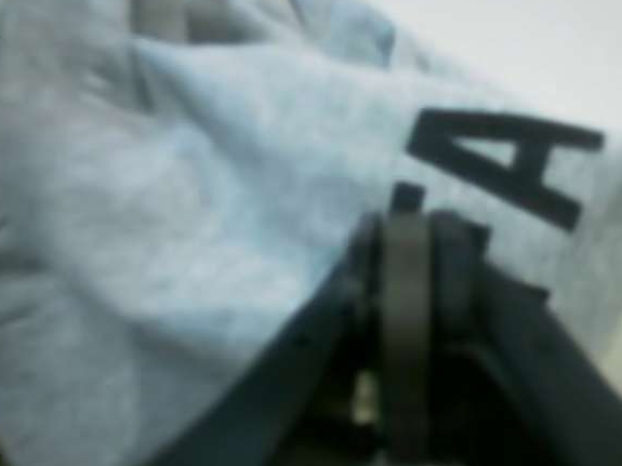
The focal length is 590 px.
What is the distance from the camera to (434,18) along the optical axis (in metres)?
0.199

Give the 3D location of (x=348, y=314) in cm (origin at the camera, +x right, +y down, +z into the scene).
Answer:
(0.6, 1.3, 9.2)

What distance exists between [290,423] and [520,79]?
0.476ft

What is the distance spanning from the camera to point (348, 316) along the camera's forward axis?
9.1 cm

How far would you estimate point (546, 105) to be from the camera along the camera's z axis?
172mm

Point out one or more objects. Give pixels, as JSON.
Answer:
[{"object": "T-shirt", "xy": [158, 204]}]

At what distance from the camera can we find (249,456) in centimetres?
6.6

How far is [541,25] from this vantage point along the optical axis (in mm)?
179

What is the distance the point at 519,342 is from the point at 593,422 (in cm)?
1.7

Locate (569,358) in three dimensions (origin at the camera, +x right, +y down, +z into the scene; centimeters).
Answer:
(3.5, 1.7, 7.4)

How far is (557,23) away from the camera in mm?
176

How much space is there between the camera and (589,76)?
6.59 inches

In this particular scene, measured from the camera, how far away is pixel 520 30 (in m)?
0.182
